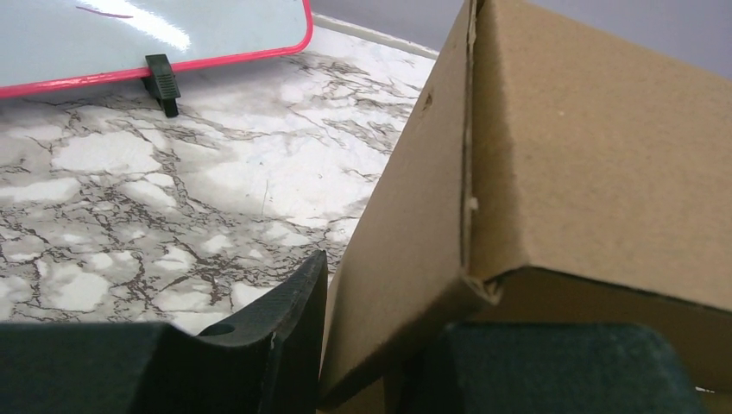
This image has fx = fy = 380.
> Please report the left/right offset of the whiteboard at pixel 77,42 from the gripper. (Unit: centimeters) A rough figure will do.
18 to the left
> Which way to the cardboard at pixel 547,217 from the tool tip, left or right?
right
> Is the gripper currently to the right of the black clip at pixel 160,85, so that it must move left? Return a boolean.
True
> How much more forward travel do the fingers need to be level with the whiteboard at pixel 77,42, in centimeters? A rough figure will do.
15
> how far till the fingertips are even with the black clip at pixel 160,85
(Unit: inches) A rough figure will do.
6
